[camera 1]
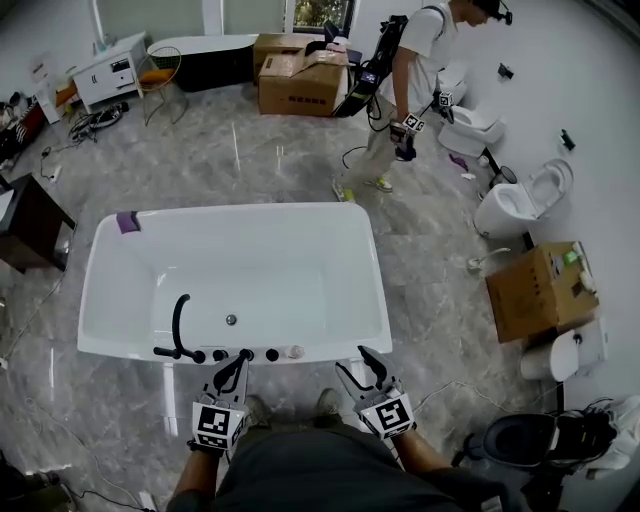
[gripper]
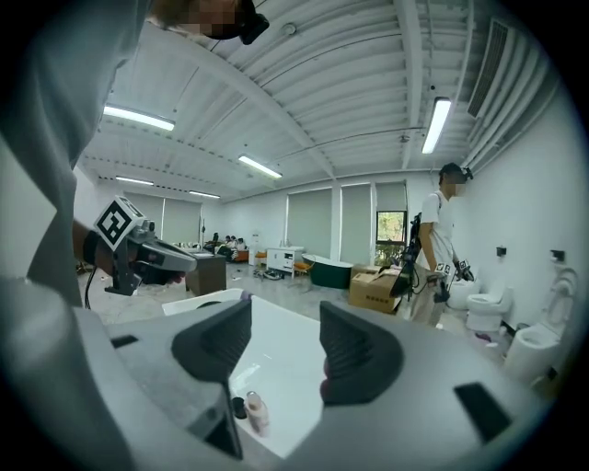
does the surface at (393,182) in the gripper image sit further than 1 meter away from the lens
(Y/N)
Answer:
Y
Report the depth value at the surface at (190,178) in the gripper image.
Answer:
Roughly 3.60 meters
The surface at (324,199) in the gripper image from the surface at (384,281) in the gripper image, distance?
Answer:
Roughly 2.68 meters
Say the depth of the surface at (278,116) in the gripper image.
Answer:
Roughly 1.51 meters
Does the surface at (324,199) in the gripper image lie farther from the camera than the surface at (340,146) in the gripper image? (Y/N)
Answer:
Y
